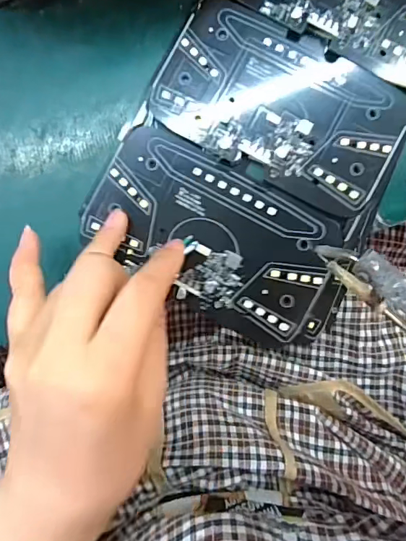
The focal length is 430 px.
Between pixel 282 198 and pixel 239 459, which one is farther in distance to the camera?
pixel 239 459

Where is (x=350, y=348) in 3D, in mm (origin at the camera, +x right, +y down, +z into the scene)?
(116, 61, 339)

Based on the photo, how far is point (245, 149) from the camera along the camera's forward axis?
22.3cm

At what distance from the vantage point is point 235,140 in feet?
0.734

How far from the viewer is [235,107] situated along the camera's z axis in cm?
22.3

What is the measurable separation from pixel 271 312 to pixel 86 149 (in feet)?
0.444

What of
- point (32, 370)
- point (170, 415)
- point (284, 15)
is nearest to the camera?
point (32, 370)

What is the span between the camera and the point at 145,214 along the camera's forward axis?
23.2cm

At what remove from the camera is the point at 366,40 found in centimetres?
21.5

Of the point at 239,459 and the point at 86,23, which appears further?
the point at 239,459

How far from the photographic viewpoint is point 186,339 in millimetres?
391

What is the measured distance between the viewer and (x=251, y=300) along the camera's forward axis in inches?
9.12

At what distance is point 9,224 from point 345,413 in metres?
0.270

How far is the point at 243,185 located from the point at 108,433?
0.131m

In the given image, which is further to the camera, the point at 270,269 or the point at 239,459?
the point at 239,459

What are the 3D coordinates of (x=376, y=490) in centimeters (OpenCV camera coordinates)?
(12.3, 15.4, 31.5)

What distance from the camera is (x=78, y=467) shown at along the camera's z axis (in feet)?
0.582

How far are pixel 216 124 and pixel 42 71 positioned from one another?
0.333ft

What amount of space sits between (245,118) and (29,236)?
125 millimetres

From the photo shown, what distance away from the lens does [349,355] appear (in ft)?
1.117

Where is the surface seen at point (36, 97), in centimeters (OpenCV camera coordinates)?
(-9.2, -9.6, 23.6)

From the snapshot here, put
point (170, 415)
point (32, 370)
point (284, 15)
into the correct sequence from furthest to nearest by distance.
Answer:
1. point (170, 415)
2. point (284, 15)
3. point (32, 370)

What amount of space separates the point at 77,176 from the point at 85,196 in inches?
0.49
